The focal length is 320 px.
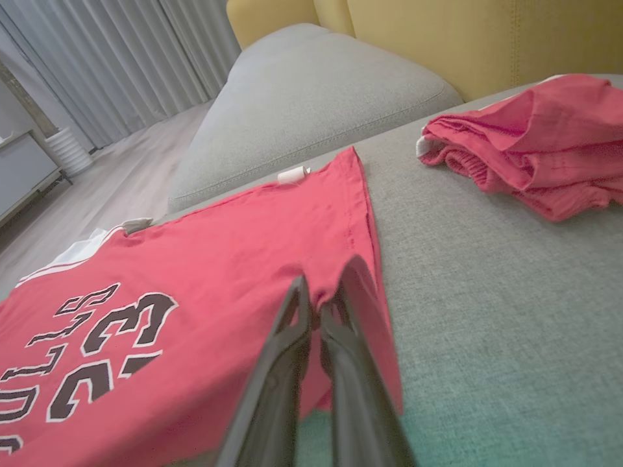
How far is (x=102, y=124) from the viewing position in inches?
137.21

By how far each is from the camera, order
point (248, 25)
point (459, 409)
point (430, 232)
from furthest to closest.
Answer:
1. point (248, 25)
2. point (430, 232)
3. point (459, 409)

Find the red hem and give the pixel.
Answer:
(365, 286)

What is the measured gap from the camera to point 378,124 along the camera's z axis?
0.512 m

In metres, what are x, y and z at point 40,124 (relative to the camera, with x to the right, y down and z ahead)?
(-2.370, -0.952, 2.806)

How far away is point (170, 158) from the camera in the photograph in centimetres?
216.1

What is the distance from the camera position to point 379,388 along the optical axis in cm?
6.2

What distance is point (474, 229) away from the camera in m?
0.189

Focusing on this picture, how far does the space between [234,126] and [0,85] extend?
10.596 feet

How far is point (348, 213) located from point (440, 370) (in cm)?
12.8

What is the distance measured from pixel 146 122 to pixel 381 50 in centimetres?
344.8

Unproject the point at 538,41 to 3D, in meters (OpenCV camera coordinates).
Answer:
(0.292, -0.247, 0.418)

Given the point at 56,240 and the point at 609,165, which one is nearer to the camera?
the point at 609,165

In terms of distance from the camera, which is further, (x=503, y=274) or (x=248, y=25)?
(x=248, y=25)

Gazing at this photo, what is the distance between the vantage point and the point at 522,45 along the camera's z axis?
0.429 m

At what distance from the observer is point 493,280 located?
0.159 m

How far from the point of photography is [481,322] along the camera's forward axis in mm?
144

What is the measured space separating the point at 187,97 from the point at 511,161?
3.790 m
